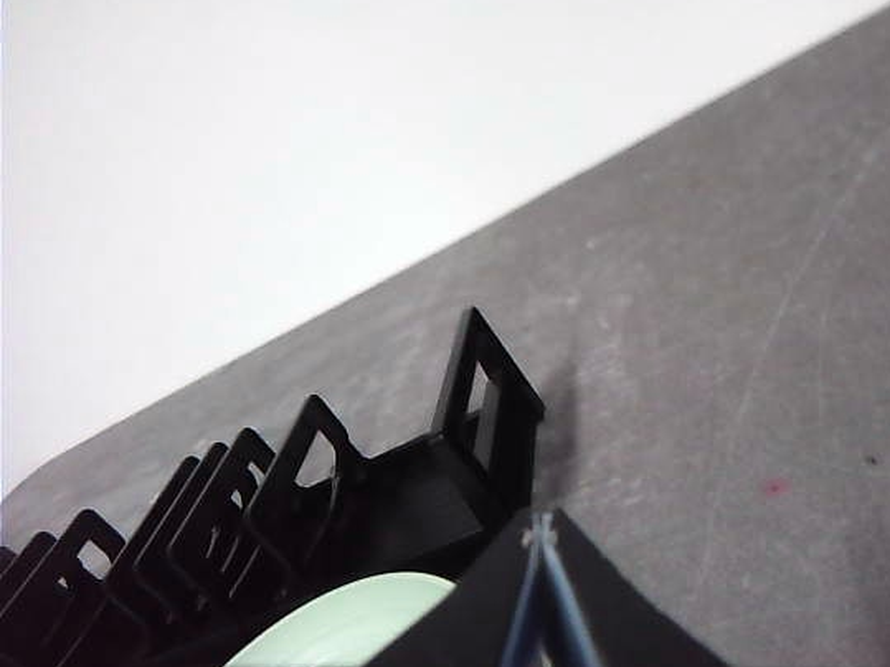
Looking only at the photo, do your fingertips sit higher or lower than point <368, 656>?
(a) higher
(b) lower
a
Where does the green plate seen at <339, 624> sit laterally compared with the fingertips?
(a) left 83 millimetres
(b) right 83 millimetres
a
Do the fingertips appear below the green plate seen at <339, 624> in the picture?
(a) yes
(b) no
b
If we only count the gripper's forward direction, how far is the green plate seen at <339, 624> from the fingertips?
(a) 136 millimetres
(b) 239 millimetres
a
